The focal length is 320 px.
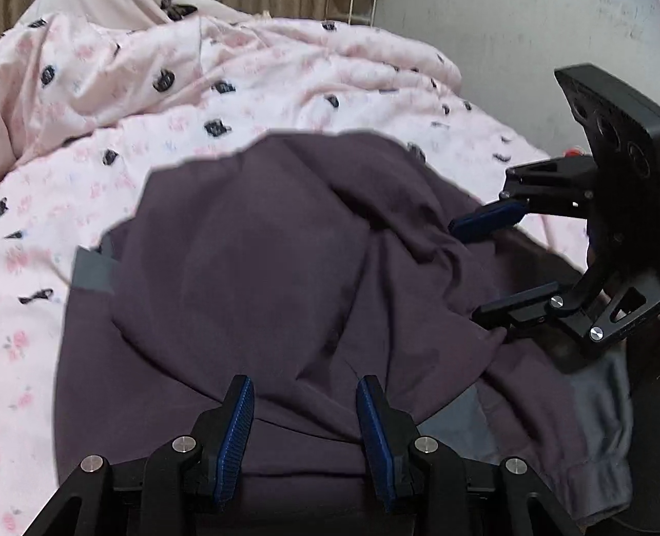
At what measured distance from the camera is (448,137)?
0.433 metres

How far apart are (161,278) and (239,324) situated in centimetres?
4.3

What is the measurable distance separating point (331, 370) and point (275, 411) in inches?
1.11

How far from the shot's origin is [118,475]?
0.177 ft

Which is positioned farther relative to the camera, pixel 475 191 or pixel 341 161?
pixel 475 191

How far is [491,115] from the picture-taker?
1.289 m

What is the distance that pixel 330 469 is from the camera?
88 mm

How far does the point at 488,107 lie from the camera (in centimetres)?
128.5

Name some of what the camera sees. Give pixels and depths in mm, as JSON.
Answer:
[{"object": "grey lining strip", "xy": [94, 274], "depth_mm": 131}, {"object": "purple garment", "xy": [274, 265], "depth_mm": 131}]

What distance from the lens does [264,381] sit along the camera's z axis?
0.352 feet

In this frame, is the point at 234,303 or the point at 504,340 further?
the point at 504,340

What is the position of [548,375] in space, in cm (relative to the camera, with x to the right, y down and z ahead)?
(12.3, 5.4, 13.6)

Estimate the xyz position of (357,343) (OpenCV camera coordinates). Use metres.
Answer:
(0.012, 0.032, 0.133)

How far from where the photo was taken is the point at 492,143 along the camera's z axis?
1.559 ft

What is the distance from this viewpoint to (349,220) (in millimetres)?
162

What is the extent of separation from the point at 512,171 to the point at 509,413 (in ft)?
0.536

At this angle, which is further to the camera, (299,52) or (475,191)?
(299,52)

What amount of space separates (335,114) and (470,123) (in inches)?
12.70
